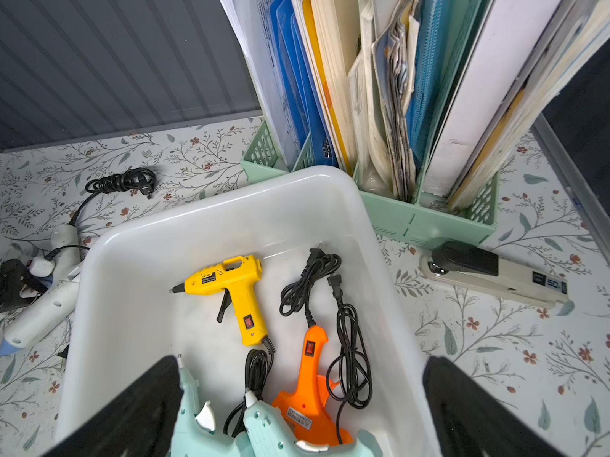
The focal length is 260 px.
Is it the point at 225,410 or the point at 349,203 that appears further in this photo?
the point at 225,410

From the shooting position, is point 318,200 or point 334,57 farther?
point 318,200

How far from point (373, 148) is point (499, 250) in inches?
8.94

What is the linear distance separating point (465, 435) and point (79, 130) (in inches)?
33.01

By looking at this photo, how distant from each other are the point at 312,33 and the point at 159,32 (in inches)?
14.04

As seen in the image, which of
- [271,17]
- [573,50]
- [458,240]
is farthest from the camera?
[458,240]

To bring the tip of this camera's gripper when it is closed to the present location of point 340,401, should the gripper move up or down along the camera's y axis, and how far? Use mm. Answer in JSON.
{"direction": "down", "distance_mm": 138}

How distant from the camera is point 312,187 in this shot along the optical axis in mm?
302

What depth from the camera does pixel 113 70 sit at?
1.633 ft

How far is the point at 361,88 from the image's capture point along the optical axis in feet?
0.832

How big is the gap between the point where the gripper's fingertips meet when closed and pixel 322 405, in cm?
24.1

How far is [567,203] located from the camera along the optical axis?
372mm

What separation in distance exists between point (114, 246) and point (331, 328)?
10.89 inches

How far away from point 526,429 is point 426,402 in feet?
0.540

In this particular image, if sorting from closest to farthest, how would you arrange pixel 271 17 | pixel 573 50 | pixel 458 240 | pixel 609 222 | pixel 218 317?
1. pixel 573 50
2. pixel 271 17
3. pixel 458 240
4. pixel 218 317
5. pixel 609 222

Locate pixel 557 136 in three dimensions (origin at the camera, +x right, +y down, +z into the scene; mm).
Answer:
(467, -159, 464)

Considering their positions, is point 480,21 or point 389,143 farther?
point 389,143

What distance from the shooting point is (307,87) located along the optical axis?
30.8 cm

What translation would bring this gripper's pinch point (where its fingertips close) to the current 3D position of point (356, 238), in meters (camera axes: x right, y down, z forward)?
(0.052, -0.040, 0.167)

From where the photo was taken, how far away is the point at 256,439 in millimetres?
252

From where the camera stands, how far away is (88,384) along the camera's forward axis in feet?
0.788

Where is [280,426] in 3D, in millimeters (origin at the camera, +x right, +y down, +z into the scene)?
(-23, 182, 256)

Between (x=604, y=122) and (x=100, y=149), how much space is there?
92.2 centimetres

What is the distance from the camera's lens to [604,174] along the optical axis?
0.391 meters

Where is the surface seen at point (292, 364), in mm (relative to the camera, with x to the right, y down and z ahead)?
(-15, 160, 326)

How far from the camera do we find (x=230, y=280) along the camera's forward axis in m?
0.351

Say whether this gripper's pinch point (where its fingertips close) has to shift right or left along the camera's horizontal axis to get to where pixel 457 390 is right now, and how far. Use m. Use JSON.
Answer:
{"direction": "right", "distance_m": 0.045}
